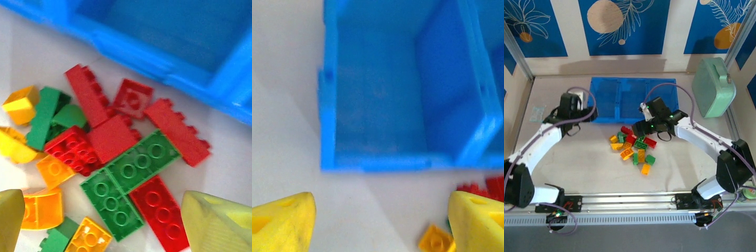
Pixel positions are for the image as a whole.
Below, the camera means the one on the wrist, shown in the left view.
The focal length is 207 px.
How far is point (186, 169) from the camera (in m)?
0.200
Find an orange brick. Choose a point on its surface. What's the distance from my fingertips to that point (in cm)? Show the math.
Where the fingertips would meet: at (103, 199), depth ≈ 9.4 cm
Orange brick: at (54, 170), depth ≈ 21.2 cm
Ahead = object depth - fingertip depth = 21.2 - 9.4 = 11.8 cm
Right of the fingertips ≈ -4.8 cm
Down from the fingertips ≈ 1.2 cm
Straight-line distance = sqrt(ahead^2 + right^2 + down^2) = sqrt(11.8^2 + (-4.8)^2 + 1.2^2) = 12.8 cm
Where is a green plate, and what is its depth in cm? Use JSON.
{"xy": [143, 160], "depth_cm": 19.3}
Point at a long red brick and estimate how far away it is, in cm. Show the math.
Pixel: (177, 132)
Edges: (153, 102), (204, 160)
Apparent size = sqrt((204 - 153)^2 + (160 - 102)^2) = 77 px
True size ≈ 6.4 cm
Distance from the camera = focal length * true size / apparent size = 207 * 6.4 / 77 = 17.2 cm
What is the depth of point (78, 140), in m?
0.180
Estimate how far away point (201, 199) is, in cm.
8.0
